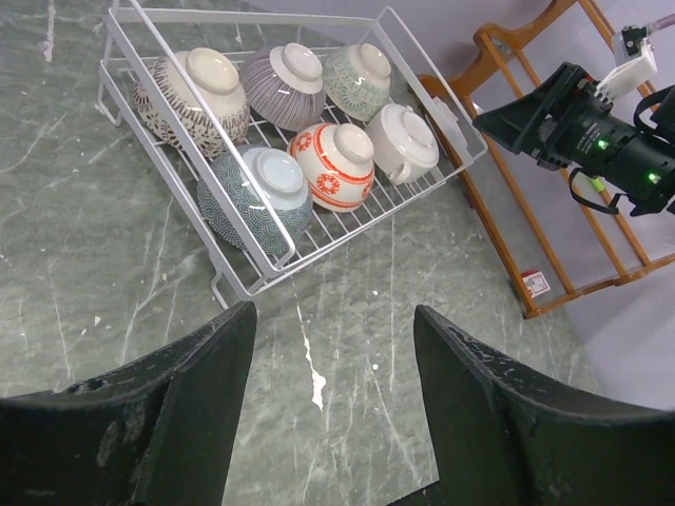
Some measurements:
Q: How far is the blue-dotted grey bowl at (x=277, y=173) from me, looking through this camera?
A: about 37.3 centimeters
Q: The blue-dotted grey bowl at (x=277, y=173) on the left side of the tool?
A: yes
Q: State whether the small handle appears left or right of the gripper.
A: right
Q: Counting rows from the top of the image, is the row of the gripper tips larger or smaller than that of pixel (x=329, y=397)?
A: smaller
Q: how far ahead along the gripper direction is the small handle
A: about 34.6 centimeters
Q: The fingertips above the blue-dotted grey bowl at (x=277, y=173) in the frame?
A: no
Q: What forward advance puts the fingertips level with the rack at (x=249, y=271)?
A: about 18.4 centimeters
